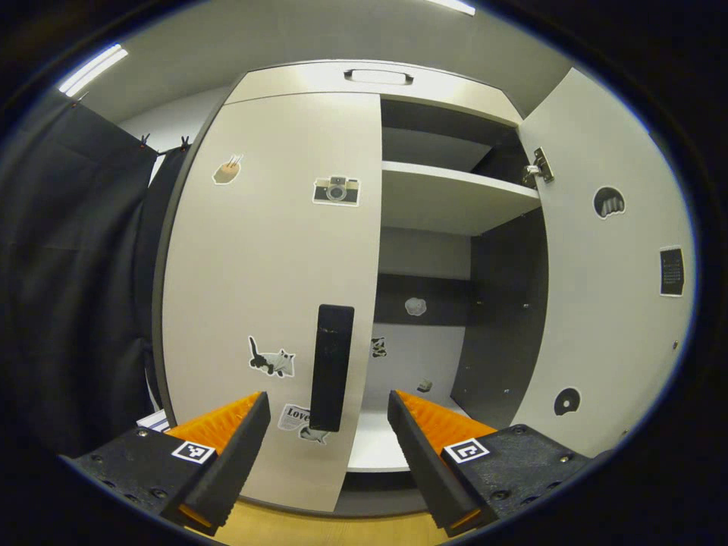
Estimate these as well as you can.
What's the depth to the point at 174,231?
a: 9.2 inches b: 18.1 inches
a: 9.2 inches
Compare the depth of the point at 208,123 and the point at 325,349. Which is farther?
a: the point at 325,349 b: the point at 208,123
b: the point at 208,123
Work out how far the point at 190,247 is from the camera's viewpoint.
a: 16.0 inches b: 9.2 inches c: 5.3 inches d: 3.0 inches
b: 9.2 inches
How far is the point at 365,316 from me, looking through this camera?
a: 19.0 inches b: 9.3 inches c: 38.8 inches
b: 9.3 inches
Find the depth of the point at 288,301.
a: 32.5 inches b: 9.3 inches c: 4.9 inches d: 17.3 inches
b: 9.3 inches
